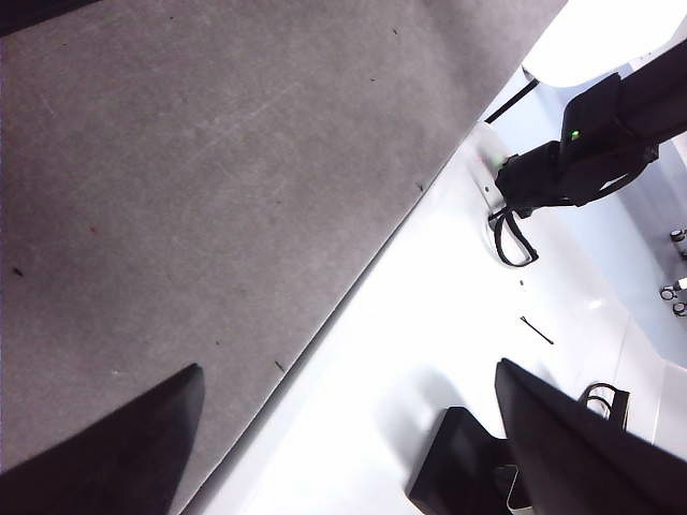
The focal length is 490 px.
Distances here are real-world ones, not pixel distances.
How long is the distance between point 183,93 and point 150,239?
0.105m

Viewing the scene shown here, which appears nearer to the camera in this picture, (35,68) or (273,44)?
(35,68)

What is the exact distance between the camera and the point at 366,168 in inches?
16.42

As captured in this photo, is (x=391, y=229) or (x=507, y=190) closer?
(x=391, y=229)

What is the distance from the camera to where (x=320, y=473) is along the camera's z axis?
326 mm

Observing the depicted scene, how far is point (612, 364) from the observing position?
597 mm

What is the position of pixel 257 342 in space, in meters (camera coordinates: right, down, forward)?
(-0.062, 0.056, 0.320)

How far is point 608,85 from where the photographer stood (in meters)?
0.408

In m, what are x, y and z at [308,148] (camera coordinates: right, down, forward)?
(-0.034, -0.086, 0.383)

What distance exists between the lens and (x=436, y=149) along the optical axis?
480mm

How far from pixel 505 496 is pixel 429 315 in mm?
152

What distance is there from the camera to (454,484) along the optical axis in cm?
37.9

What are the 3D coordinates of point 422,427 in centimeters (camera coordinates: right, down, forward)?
(5.6, 13.5, 39.0)

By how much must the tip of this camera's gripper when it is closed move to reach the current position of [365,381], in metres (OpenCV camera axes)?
(0.009, 0.063, 0.243)

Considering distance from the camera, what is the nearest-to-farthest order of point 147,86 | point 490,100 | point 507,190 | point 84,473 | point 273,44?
point 84,473 < point 147,86 < point 273,44 < point 507,190 < point 490,100

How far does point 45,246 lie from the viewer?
0.259m

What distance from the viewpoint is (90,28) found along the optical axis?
11.80 inches

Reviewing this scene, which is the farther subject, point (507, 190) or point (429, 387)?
point (507, 190)

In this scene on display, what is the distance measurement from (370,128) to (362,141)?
0.019 metres

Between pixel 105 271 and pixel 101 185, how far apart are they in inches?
2.02

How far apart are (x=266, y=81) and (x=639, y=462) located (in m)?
0.358

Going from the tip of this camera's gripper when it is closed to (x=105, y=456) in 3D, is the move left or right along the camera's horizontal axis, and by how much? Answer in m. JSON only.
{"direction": "left", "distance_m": 0.042}

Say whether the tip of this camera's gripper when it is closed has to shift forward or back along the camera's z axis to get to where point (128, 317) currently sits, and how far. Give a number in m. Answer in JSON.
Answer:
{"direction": "forward", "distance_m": 0.153}

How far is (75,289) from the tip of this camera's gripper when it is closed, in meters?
0.205

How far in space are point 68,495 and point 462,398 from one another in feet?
1.276

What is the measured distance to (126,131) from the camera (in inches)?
11.77

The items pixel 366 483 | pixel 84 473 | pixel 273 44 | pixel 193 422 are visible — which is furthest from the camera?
pixel 273 44
